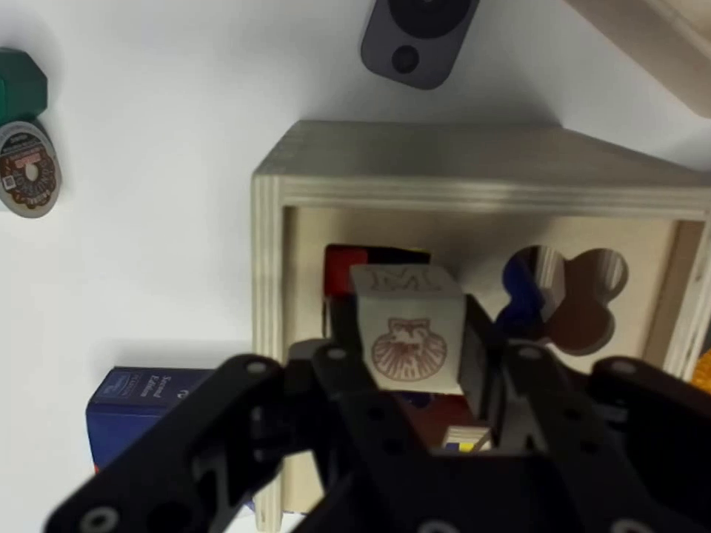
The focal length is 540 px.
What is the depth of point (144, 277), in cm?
33.2
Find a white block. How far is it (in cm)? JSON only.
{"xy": [412, 302], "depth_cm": 15.0}
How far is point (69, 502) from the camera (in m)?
0.08
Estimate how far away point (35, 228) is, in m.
0.33
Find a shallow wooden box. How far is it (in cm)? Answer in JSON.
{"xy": [471, 193], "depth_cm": 15.6}
